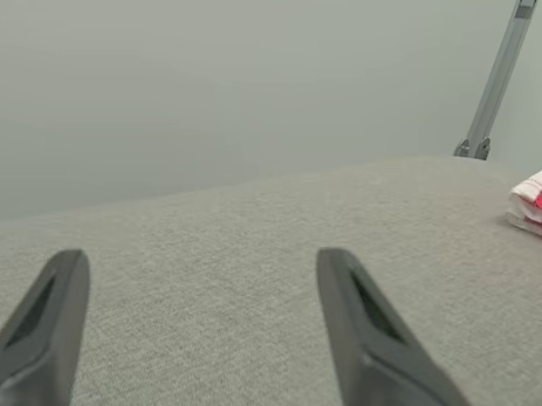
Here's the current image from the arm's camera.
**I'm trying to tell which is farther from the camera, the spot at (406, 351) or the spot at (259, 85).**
the spot at (259, 85)

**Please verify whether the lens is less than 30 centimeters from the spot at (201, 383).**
yep

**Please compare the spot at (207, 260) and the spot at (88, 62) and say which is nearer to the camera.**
the spot at (207, 260)

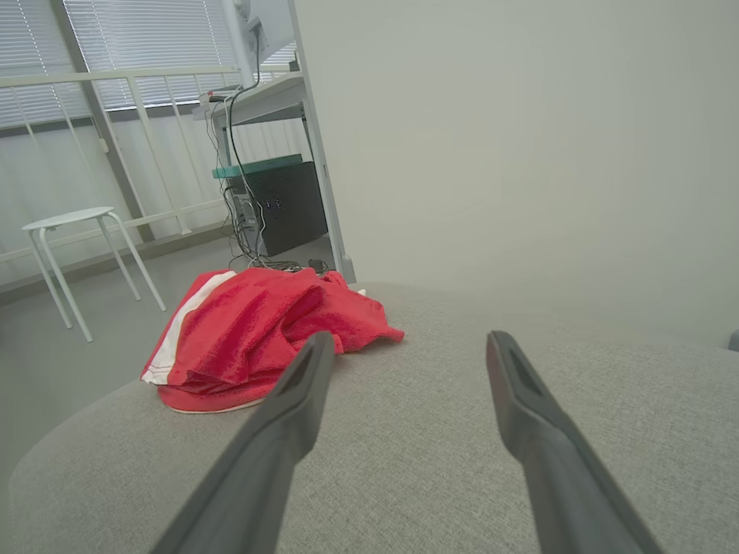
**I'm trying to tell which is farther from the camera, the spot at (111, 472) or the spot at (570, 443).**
the spot at (111, 472)

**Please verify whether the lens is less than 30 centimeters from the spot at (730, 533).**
yep

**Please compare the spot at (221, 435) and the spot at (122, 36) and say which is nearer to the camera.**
the spot at (221, 435)

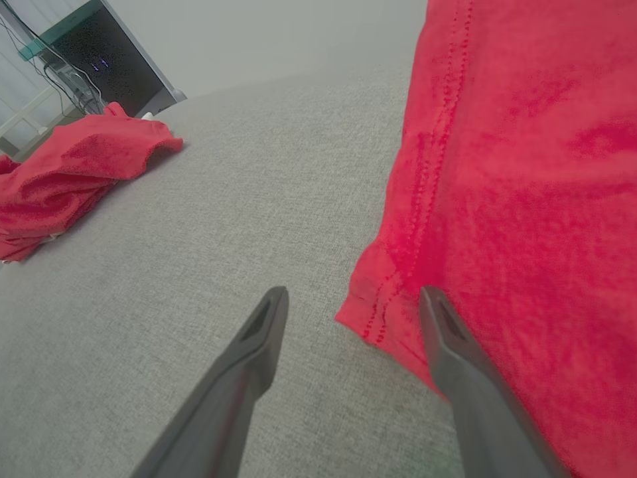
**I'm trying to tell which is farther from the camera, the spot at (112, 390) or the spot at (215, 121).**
the spot at (215, 121)

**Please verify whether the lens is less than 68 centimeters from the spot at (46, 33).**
nope

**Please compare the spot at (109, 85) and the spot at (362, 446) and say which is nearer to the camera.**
the spot at (362, 446)

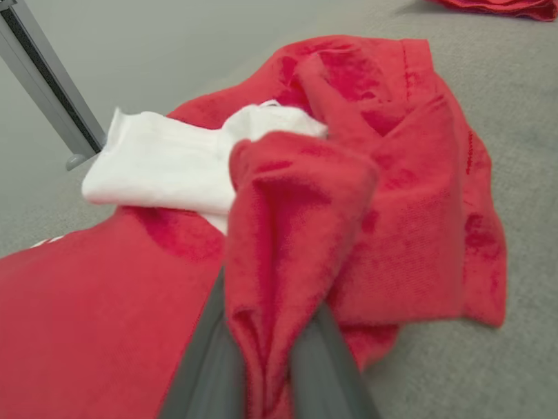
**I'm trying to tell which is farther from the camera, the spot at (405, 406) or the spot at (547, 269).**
the spot at (547, 269)

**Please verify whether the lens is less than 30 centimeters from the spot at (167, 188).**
yep

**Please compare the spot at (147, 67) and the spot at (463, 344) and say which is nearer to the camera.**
the spot at (463, 344)

